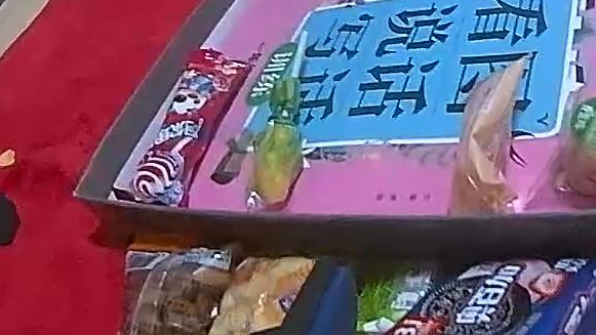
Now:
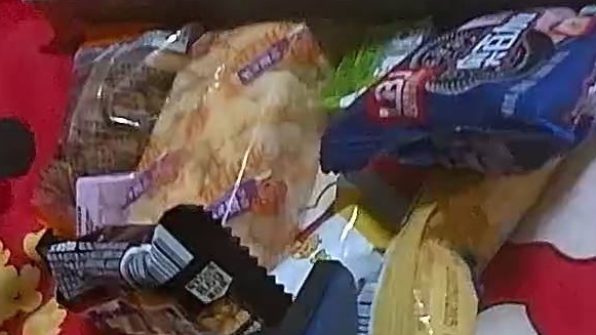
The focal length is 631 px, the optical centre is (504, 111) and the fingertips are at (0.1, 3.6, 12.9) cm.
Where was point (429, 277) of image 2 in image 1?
out of view
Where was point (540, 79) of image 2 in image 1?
out of view
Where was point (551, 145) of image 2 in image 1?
out of view
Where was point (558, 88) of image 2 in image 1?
out of view
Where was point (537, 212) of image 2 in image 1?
out of view
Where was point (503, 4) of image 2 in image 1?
[494, 254]
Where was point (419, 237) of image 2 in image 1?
out of view
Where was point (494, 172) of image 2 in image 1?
out of view
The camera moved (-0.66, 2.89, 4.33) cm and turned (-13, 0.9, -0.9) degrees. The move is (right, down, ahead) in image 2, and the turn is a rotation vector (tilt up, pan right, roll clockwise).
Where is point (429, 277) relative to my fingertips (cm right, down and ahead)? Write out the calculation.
Match in image 1: out of view, so can't triangulate
Depth by eye ≈ 12.8 cm
Right of the camera ≈ -1.6 cm
Down from the camera ≈ 3.5 cm
Offset = (right, down, depth) - fingertips = (-1.6, 3.5, 12.8) - (0.1, 3.6, 12.9) = (-1.7, -0.1, -0.1) cm
Between the fingers? yes
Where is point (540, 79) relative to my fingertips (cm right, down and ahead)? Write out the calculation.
Match in image 1: out of view, so can't triangulate
Depth by eye ≈ 12.1 cm
Right of the camera = (x - centre x) * depth / focal length = (540 - 504) * 12.1 / 631 = 0.7 cm
Down from the camera = (y - centre y) * depth / focal length = (79 - 111) * 12.1 / 631 = -0.6 cm
Offset = (right, down, depth) - fingertips = (0.7, -0.6, 12.1) - (0.1, 3.6, 12.9) = (0.6, -4.2, -0.8) cm
Between the fingers? no
